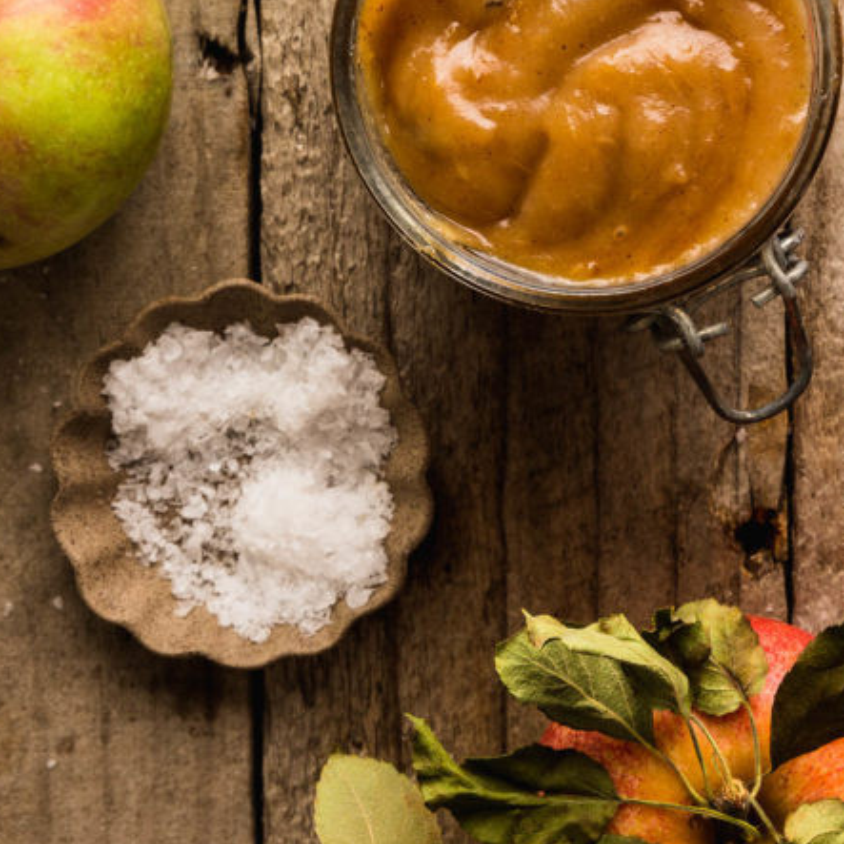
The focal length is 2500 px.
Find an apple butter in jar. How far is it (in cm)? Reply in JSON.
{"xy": [585, 69], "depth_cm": 45.4}
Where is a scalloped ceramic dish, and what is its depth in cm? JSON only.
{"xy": [111, 540], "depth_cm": 50.2}
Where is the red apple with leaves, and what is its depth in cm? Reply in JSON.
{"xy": [671, 810], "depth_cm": 45.2}
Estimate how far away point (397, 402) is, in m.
0.50
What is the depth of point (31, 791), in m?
0.51
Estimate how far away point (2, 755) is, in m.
0.51
